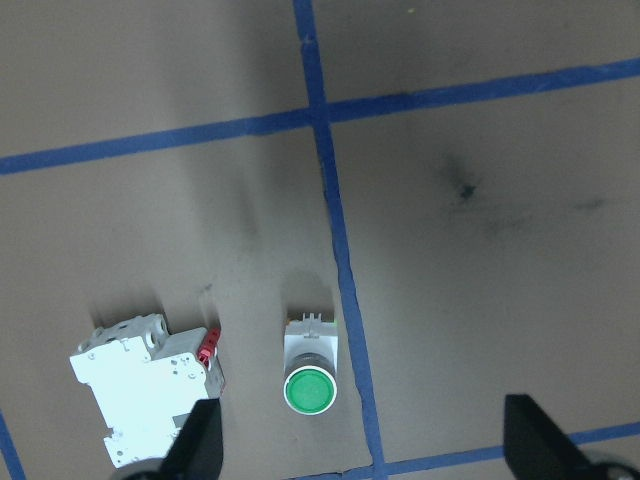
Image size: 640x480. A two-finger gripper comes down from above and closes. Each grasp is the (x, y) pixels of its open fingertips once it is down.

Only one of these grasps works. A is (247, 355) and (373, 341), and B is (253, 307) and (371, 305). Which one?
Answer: A

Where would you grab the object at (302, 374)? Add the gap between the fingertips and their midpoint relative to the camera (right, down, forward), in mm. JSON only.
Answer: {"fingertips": [[264, 358], [356, 359]], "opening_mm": 52, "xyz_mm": [-9, 68, 259]}

